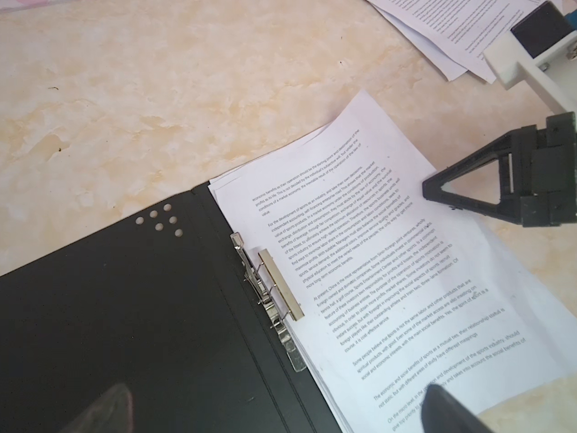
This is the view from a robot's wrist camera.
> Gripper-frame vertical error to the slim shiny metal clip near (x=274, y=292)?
Down: 9.1 cm
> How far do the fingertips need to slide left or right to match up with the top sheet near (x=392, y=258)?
Right: 12.6 cm
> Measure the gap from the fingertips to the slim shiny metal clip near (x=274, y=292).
19.1 cm
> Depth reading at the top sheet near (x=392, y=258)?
31.9 cm
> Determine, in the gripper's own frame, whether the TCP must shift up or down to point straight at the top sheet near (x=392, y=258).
Down
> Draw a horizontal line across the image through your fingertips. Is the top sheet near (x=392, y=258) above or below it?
Above
